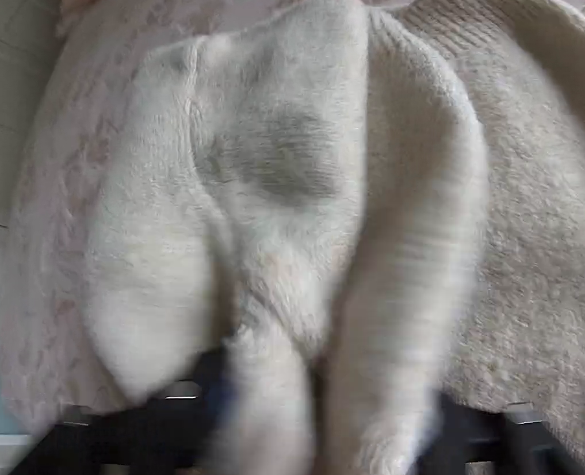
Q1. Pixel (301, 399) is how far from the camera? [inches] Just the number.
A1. 3.8

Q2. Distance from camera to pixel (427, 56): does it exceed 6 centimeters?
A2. Yes

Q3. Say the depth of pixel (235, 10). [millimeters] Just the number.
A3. 278

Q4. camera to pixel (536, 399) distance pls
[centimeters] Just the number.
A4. 9.9

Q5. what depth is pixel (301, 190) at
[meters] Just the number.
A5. 0.126

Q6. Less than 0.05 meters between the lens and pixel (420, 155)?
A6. No

